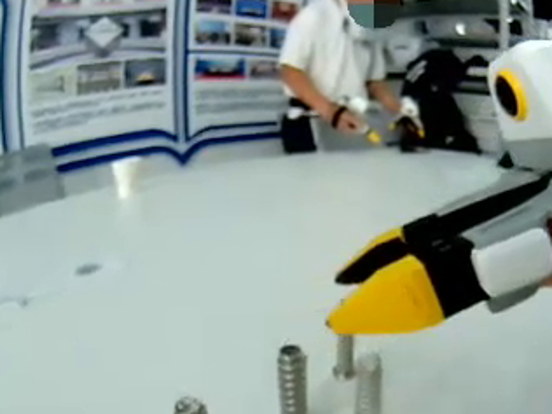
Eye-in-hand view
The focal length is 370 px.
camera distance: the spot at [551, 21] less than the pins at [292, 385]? nope
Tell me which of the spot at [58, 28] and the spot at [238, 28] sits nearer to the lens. The spot at [58, 28] sits closer.
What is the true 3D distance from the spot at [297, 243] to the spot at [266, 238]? Roughly 5 cm in a straight line.
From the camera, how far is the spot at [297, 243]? It's 48 cm away.
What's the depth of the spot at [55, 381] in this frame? It's 23 cm away.
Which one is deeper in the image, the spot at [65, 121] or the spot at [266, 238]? the spot at [65, 121]
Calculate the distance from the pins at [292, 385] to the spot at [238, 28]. I get 254 cm.
